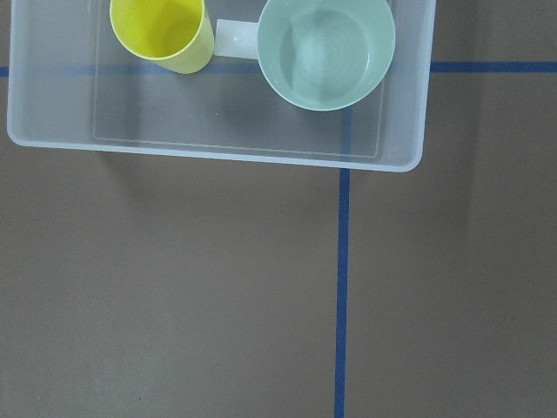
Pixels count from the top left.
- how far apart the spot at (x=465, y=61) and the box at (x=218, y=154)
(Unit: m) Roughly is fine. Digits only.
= 0.26
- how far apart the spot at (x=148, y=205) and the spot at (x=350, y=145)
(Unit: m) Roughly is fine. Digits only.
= 0.21
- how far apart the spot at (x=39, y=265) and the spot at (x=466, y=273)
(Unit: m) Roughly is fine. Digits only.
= 0.44
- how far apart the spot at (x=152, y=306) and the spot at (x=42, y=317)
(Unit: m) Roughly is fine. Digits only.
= 0.12
